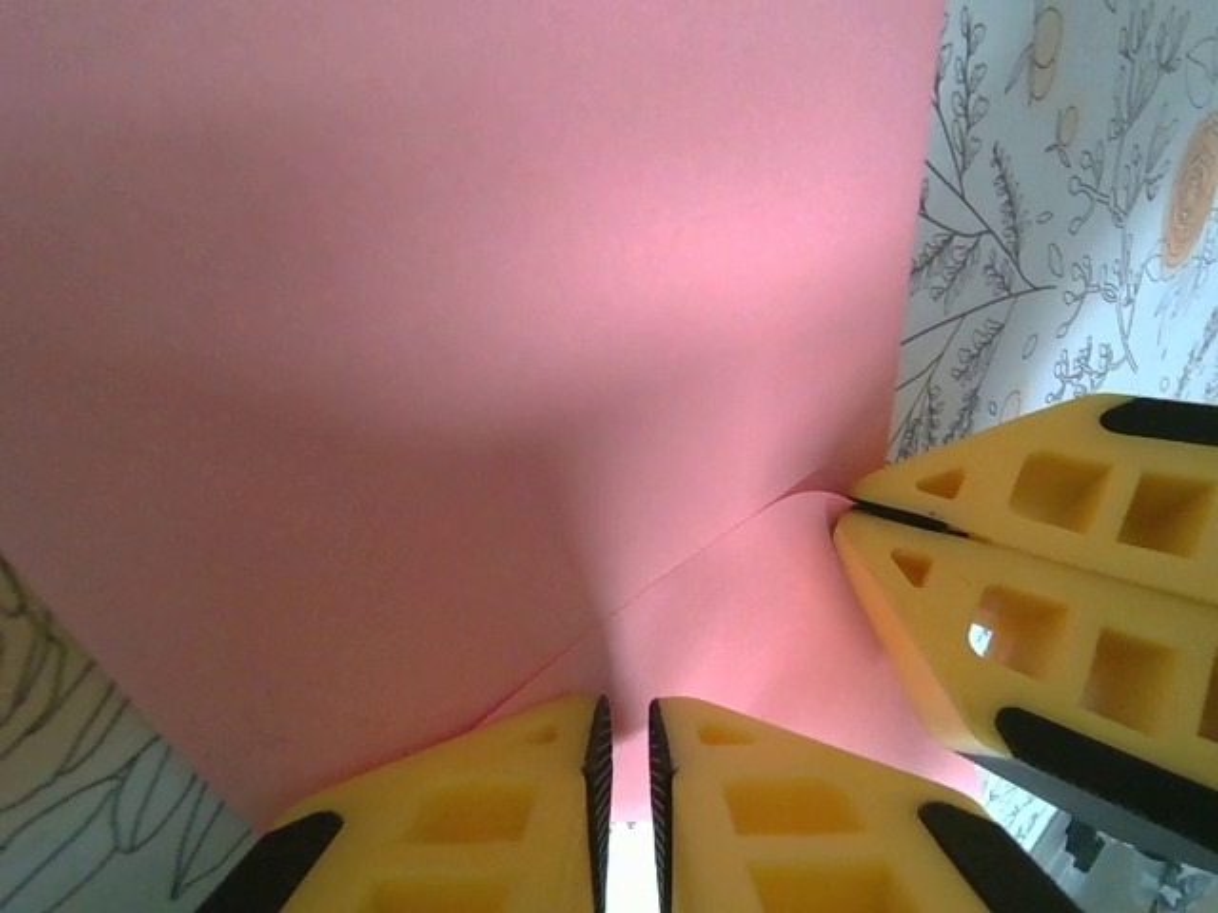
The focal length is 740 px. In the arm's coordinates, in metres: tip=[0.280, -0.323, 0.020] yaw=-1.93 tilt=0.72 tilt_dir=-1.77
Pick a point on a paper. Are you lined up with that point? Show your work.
Paper: pixel (459, 286)
Spot straight below the gripper: (617, 719)
Offset right in the image ≈ -0.018 m
Offset up in the image ≈ 0.056 m
Image right, in the arm's axes = (cos(yaw), sin(yaw)) = (cos(-1.93), sin(-1.93)) = (-0.352, -0.936)
Image up, in the arm's axes = (-sin(yaw), cos(yaw)) = (0.936, -0.352)
Move = offset right × image right + offset up × image up = -0.018 × (-0.352, -0.936) + 0.056 × (0.936, -0.352) = (0.059, -0.003) m
Goal = tip + move = (0.280, -0.323) + (0.059, -0.003) = (0.339, -0.326) m
Distance to move = √(0.059² + (-0.003)²) = 0.059 m
Lined up (within 0.02 m)? 0.059 ≥ 0.02, so no
